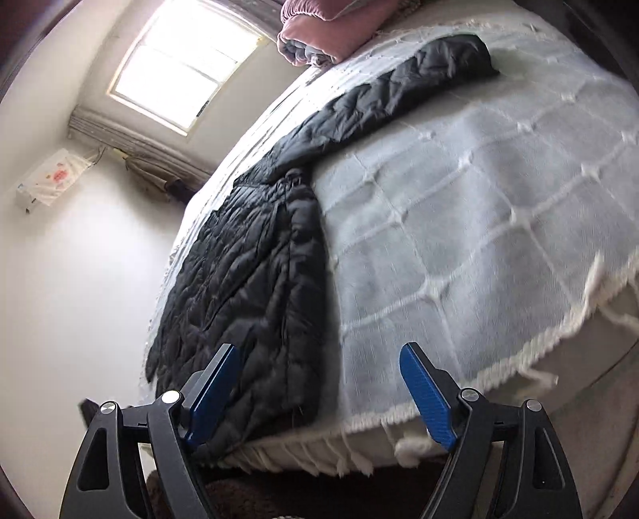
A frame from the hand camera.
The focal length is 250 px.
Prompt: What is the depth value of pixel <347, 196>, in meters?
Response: approximately 0.247 meters

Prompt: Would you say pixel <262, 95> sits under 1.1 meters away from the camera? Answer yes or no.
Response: no

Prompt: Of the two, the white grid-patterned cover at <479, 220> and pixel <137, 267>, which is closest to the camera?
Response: the white grid-patterned cover at <479, 220>

